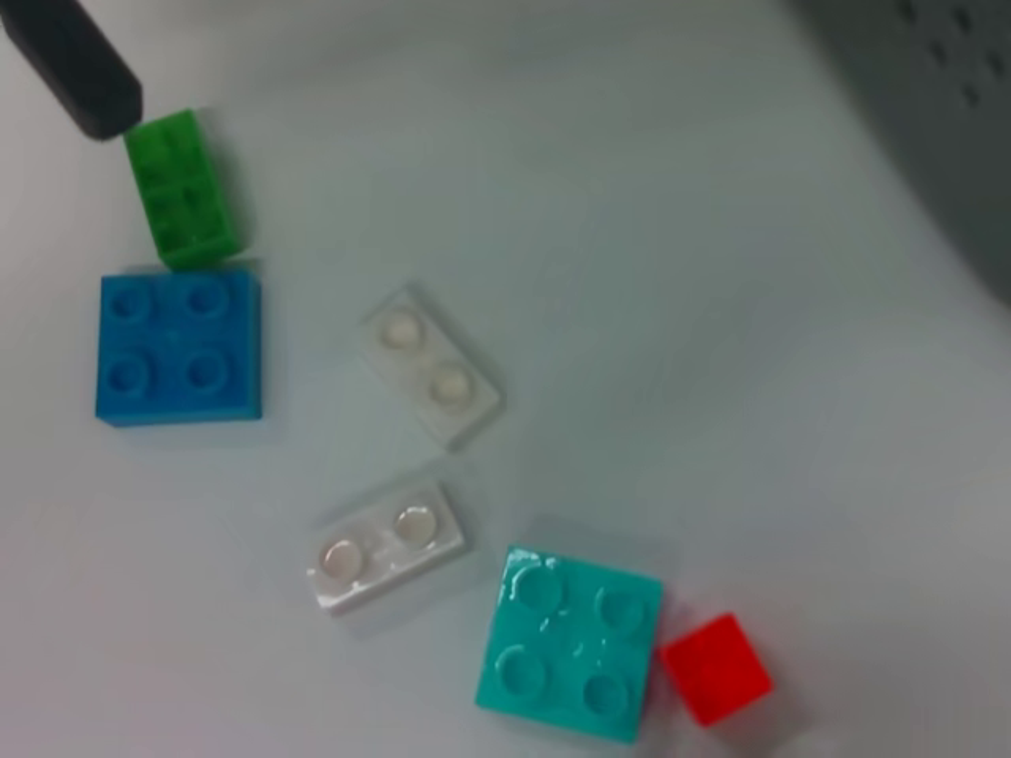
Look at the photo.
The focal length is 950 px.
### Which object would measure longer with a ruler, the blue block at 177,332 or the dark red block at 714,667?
The blue block

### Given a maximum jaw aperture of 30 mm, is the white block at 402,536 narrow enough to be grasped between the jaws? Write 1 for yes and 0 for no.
1

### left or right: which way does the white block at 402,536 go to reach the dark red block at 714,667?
Right

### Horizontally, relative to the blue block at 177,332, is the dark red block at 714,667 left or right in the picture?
Right

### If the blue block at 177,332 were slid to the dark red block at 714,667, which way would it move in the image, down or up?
Down

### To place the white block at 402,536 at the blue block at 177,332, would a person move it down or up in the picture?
Up

